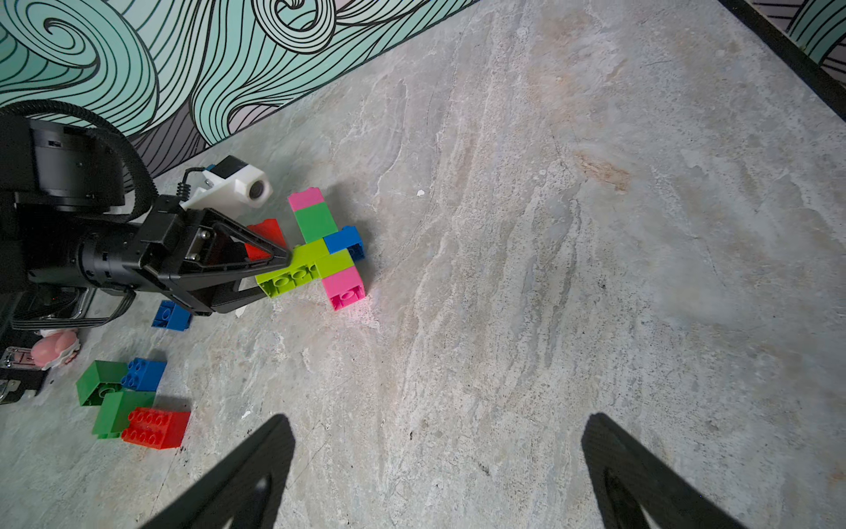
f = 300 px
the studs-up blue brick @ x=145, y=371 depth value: 34.0 centimeters
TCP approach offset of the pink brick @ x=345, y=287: 16.7 centimeters
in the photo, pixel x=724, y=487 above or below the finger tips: below
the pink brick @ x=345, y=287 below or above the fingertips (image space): above
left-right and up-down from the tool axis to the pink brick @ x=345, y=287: 7.9 centimeters left and 5.2 centimeters down
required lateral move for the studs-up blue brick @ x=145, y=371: left
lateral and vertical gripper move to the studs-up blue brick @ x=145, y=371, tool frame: 32.9 centimeters left and 16.9 centimeters down
